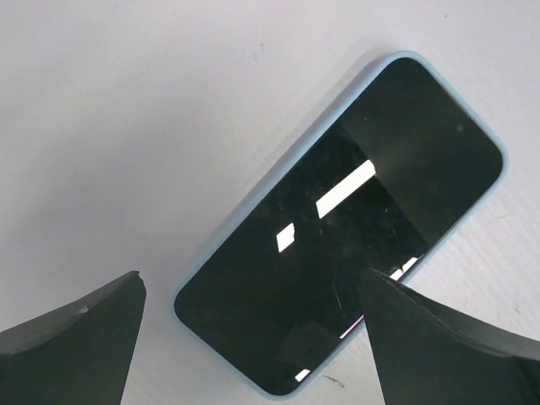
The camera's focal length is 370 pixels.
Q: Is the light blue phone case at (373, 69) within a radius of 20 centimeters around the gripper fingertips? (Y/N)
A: Y.
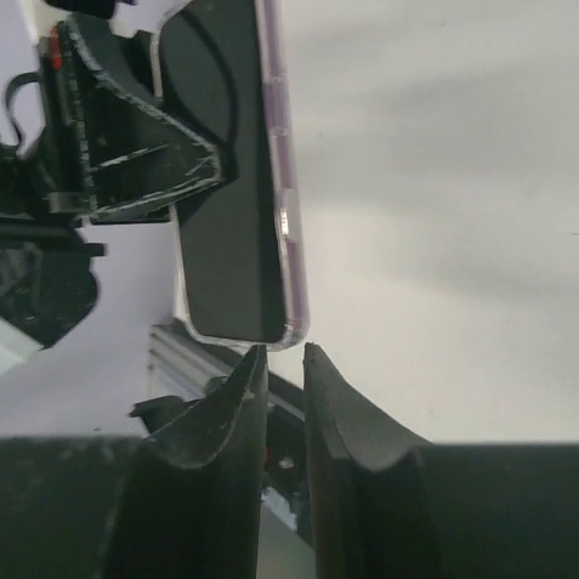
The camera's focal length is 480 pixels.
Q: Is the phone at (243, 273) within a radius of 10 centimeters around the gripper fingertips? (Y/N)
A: Y.
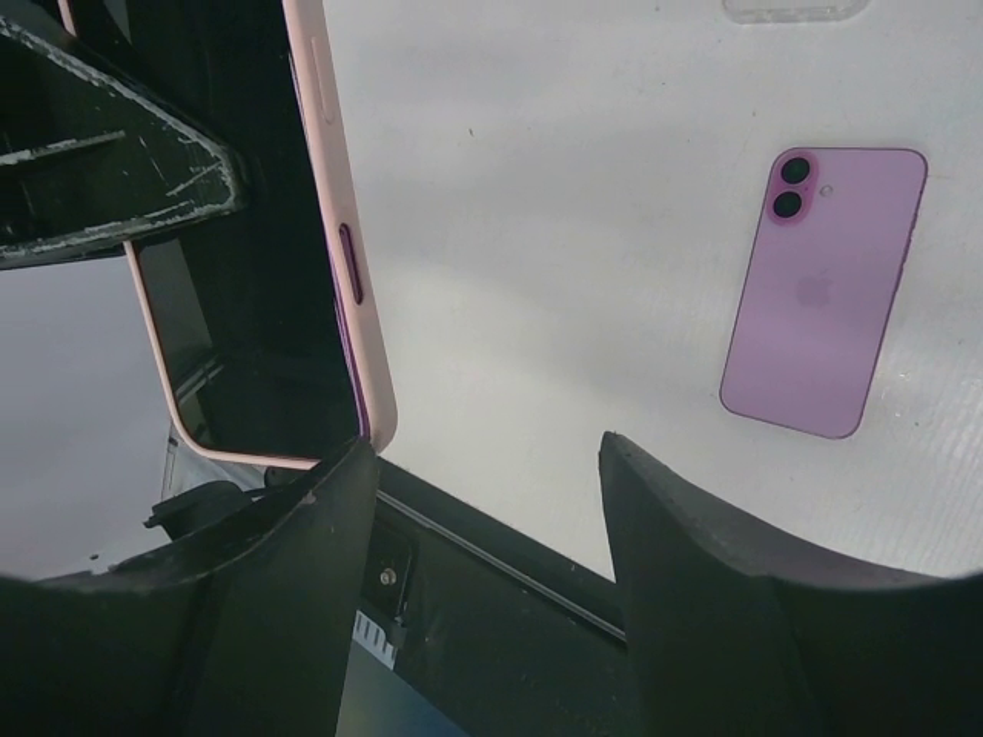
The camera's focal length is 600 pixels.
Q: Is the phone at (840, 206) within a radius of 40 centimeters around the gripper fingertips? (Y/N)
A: Y.
